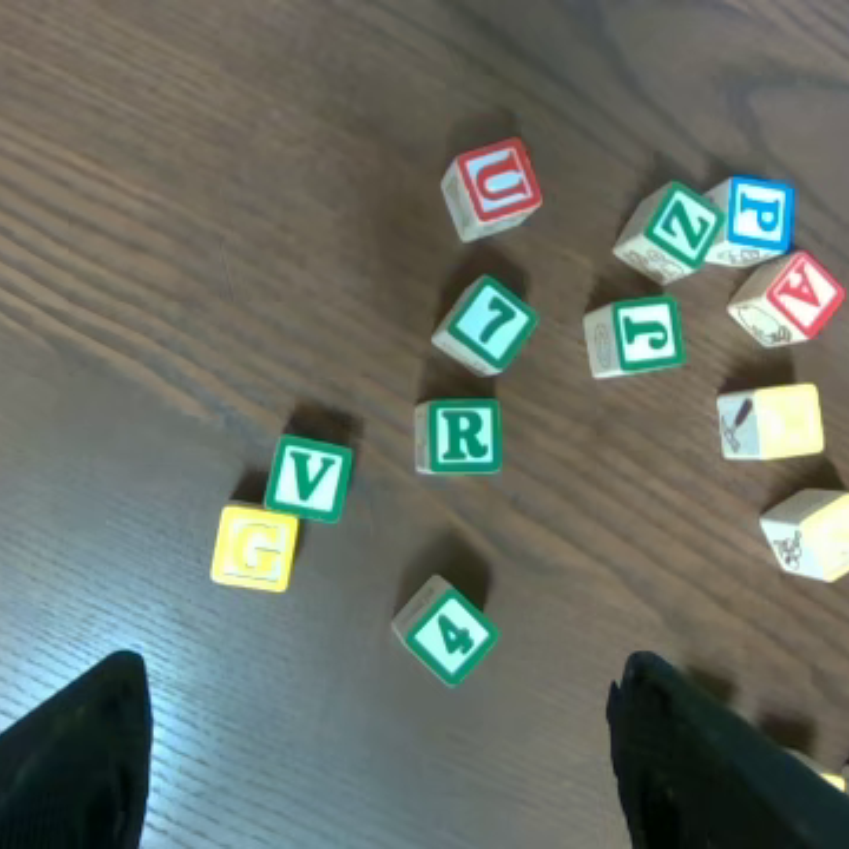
Coming at the yellow-faced cube at (x=253, y=550) from the side nearest the gripper: is that from the right or left in the image?
Right.
If the gripper moved right, as seen from its wrist camera, would that carry it toward the yellow-faced cube at (x=253, y=550)?
No.
